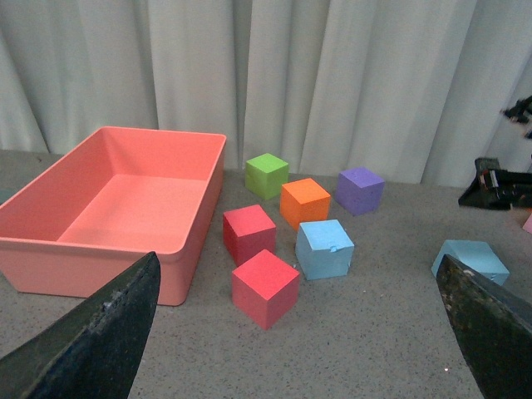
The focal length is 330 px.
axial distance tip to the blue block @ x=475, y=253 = 27.0 cm
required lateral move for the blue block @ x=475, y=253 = Right
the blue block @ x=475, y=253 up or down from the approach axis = Down
